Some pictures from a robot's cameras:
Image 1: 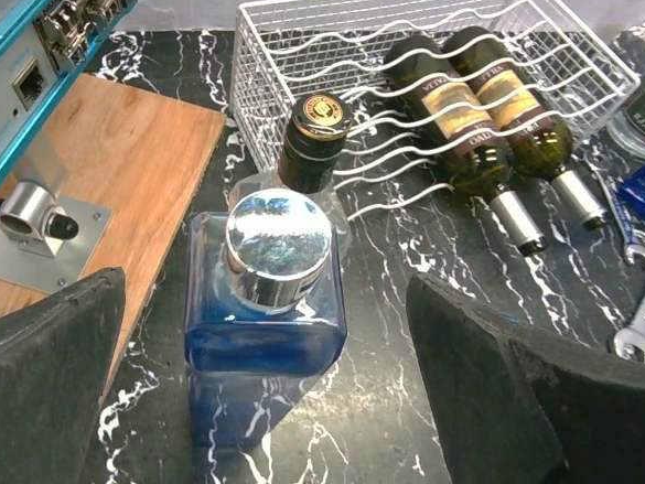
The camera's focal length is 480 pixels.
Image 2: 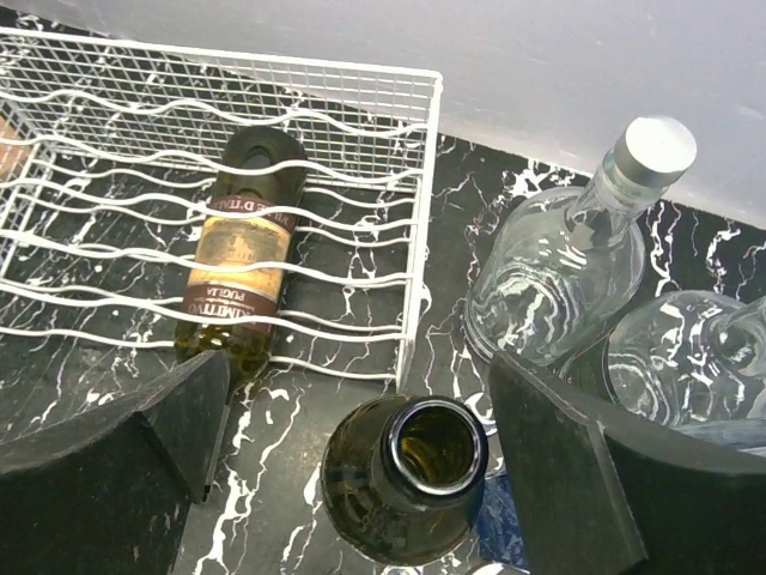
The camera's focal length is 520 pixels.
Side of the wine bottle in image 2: left.
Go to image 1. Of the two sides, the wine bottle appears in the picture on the right.
